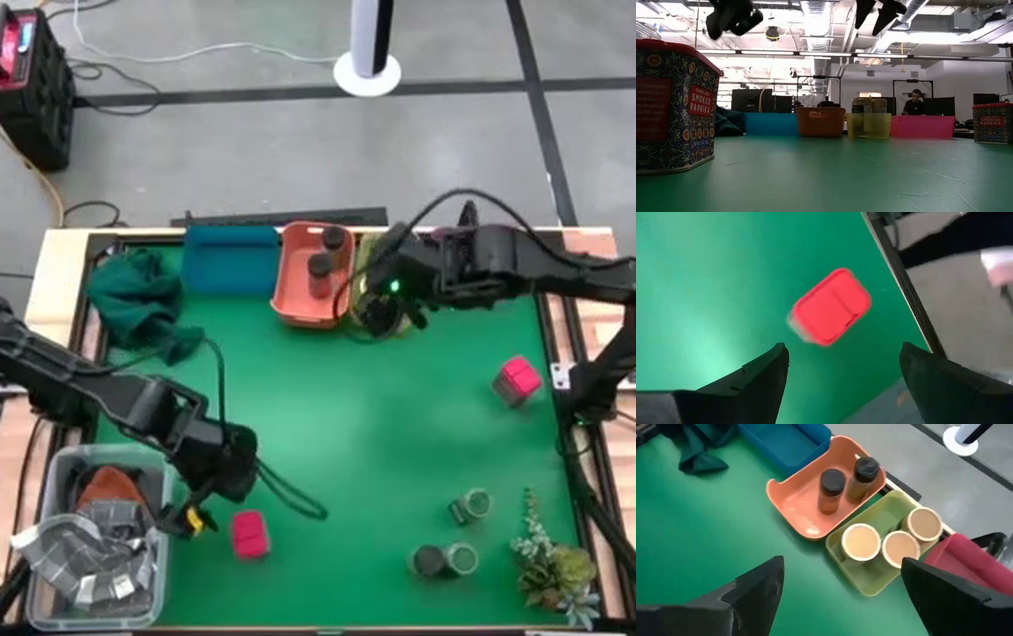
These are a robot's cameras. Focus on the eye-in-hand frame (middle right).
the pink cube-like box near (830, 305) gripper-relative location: 0.3 in to the left, 0.4 in up, 2.5 in forward
